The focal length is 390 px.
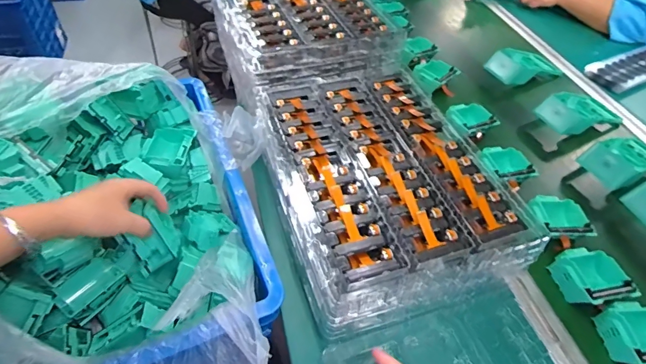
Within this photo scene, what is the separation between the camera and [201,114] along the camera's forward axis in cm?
64.8

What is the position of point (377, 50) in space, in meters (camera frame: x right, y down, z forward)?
(0.093, -0.225, 0.676)

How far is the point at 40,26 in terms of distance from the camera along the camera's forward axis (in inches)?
68.51

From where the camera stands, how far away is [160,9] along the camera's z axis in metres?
1.459

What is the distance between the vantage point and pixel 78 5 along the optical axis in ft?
7.197

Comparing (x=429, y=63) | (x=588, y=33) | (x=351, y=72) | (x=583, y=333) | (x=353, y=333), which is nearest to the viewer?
(x=353, y=333)

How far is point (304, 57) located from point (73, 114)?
343 millimetres

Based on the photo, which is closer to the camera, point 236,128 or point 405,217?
point 405,217

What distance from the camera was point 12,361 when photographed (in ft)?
1.180

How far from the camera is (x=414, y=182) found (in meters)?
0.513

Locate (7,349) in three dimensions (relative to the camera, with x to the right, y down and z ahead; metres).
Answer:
(-0.290, 0.153, 0.362)

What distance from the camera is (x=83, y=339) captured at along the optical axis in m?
0.466

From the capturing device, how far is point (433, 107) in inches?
24.73

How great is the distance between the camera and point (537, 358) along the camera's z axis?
1.519ft

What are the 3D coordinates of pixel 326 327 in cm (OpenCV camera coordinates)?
(0.4, 16.9, 45.7)

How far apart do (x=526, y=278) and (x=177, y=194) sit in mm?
526

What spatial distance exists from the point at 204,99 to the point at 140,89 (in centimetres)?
12.3

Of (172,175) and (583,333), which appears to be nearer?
(583,333)

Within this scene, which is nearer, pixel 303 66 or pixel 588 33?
pixel 303 66

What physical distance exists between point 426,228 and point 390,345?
0.141m

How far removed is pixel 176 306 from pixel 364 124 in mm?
351

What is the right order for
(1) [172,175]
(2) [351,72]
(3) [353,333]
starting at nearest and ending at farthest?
(3) [353,333]
(1) [172,175]
(2) [351,72]

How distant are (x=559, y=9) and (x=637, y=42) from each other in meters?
0.219
